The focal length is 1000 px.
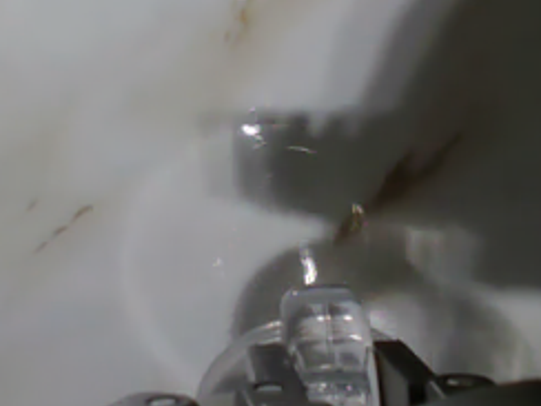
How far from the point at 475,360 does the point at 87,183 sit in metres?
0.160

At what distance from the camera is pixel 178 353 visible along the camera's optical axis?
384mm

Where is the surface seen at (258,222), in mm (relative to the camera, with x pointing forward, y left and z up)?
(366, 4, -7)

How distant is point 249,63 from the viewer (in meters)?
0.343

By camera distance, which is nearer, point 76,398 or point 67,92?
point 67,92

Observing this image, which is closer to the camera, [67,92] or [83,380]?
[67,92]

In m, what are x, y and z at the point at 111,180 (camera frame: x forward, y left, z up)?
(0.356, 0.057, 0.008)

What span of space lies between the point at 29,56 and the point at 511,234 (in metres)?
0.182

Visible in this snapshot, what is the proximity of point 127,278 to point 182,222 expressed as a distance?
3.0cm

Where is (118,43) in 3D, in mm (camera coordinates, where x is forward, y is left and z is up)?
(338, 52, 55)

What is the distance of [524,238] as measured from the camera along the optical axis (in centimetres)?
37.3

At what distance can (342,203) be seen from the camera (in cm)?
36.5

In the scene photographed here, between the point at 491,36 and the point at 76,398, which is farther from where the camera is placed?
the point at 76,398

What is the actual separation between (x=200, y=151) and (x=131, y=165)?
2.5 cm

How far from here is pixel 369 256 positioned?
0.373 metres

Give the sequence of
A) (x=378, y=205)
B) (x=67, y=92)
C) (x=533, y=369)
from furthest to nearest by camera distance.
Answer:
(x=533, y=369) > (x=378, y=205) > (x=67, y=92)

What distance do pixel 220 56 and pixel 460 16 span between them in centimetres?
8.1

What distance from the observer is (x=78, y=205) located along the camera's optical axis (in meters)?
0.359

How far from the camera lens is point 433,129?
35.6 centimetres

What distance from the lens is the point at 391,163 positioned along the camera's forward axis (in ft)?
1.182

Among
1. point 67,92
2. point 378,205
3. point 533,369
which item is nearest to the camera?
point 67,92

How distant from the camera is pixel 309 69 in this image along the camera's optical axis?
345 mm
